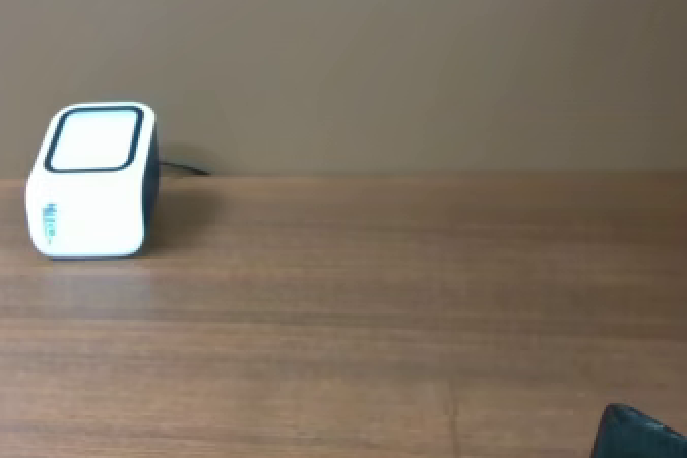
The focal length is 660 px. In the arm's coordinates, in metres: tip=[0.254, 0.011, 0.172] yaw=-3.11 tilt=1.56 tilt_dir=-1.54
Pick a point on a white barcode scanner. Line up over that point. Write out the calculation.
White barcode scanner: pixel (92, 182)
Where the gripper would land: below the picture
Error right in the picture: about -0.141 m
Error up in the picture: about 0.379 m
Picture right, in the arm's axes = (cos(yaw), sin(yaw)) = (cos(-3.11), sin(-3.11)) = (-1.000, -0.032)
Picture up, in the arm's axes = (-sin(yaw), cos(yaw)) = (0.032, -1.000)
Move = error right * picture right + error up * picture up = -0.141 * (-1.000, -0.032) + 0.379 * (0.032, -1.000) = (0.153, -0.374) m
Goal = tip + move = (0.254, 0.011) + (0.153, -0.374) = (0.407, -0.363) m
Distance to move = sqrt(0.153^2 + (-0.374)^2) = 0.404 m
Lined up already (within 0.02 m)? 0.404 >= 0.02, so no
